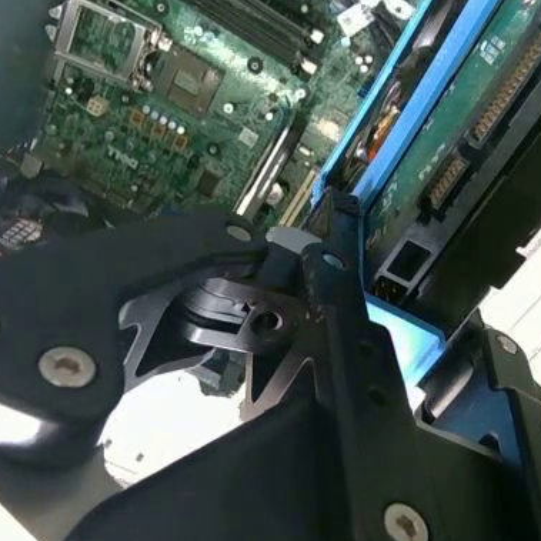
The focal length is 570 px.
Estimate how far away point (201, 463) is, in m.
0.068
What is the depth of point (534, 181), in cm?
11.6
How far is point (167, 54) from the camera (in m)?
0.412
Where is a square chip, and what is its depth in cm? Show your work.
Pixel: (189, 83)
Edges: (161, 65), (213, 96)
Span in the image = √((213 − 161)² + (96 − 65)²) = 61 px
Actual span ≈ 4.3 cm
Depth = focal length × actual span ÷ span in the image = 570 × 4.3 ÷ 61 = 40.2 cm
